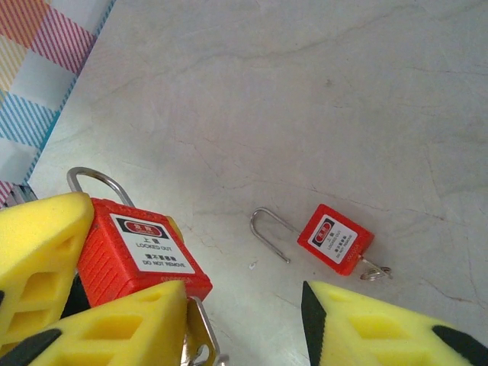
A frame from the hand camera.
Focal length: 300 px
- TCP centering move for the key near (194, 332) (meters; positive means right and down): (-0.016, +0.011)
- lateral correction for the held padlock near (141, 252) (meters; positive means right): -0.035
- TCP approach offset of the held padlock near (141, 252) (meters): 0.012
